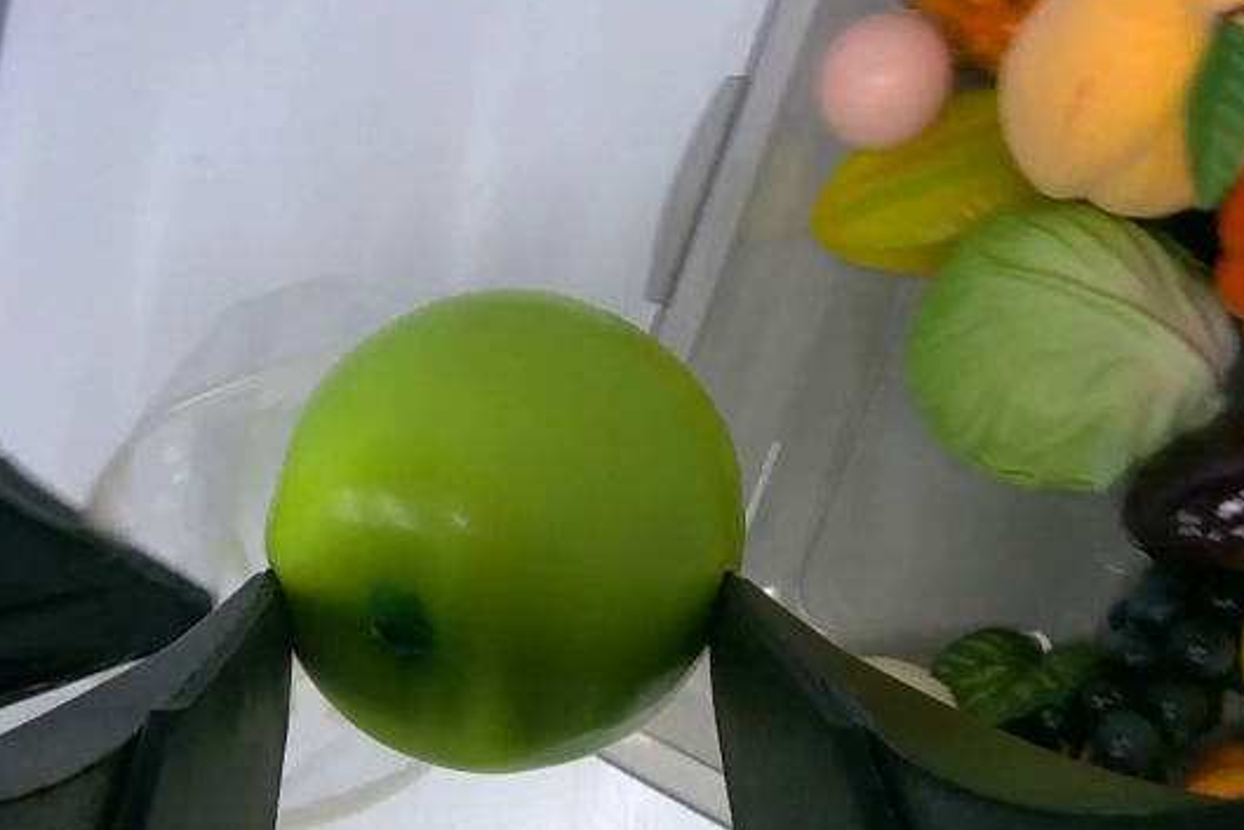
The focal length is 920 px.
(1) The glossy green apple: how wide?
Options: 6.5cm | 9.4cm
Solution: 6.5cm
(2) What's the camera's distance to the glossy green apple?
Options: 6.2cm | 11.8cm
Solution: 11.8cm
(3) Estimate the distance that separates the cabbage at [1068, 346] and the glossy green apple at [504, 518].
Options: 11.4cm | 51.4cm | 5.4cm | 24.2cm
Solution: 24.2cm
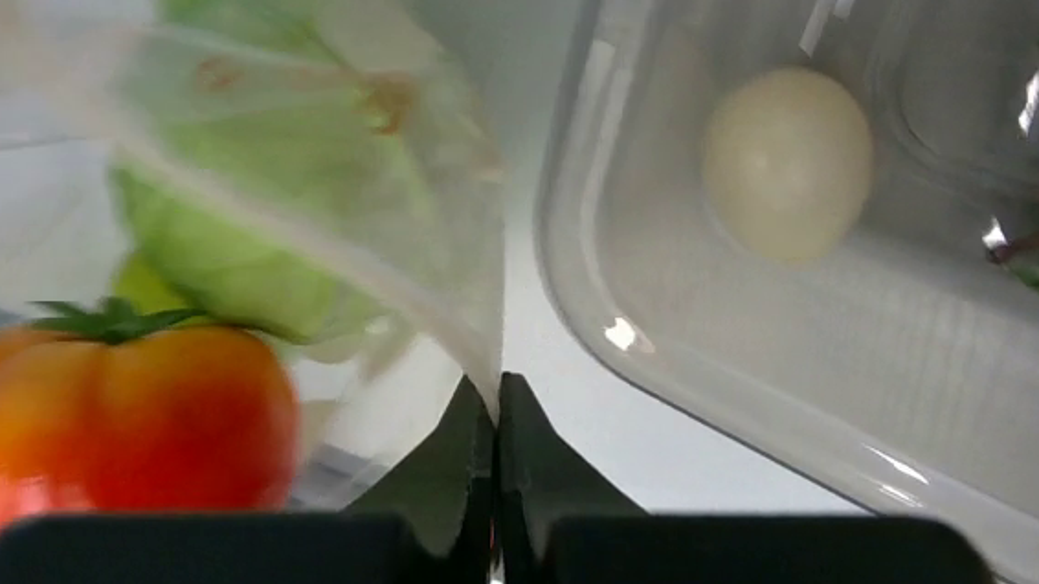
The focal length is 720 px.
(4) The white ball: how wide?
Options: 4.6cm | 2.7cm | 14.0cm | 8.1cm
Solution: 4.6cm
(5) What's the camera's distance to the white ball?
Options: 4.8cm | 9.9cm | 20.4cm
Solution: 20.4cm
(6) Estimate the distance that separates the white ball at [788, 138] and the red-orange tomato at [173, 419].
Options: 35.3cm | 17.8cm
Solution: 17.8cm
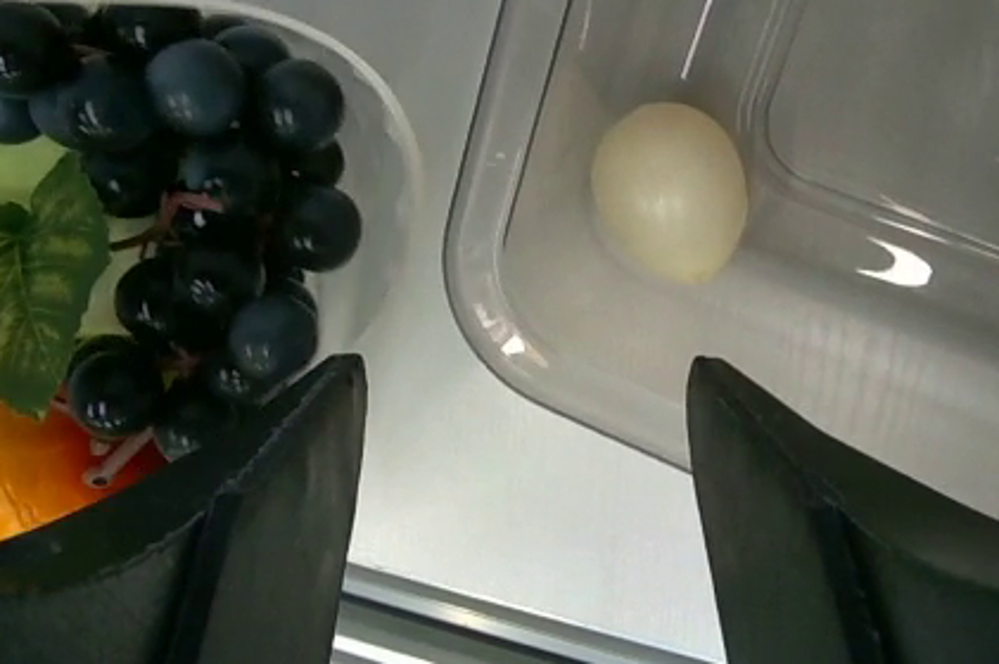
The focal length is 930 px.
(7) What's the camera's distance to the white ball?
Options: 52.9cm | 28.4cm | 184.1cm | 98.7cm
Solution: 28.4cm
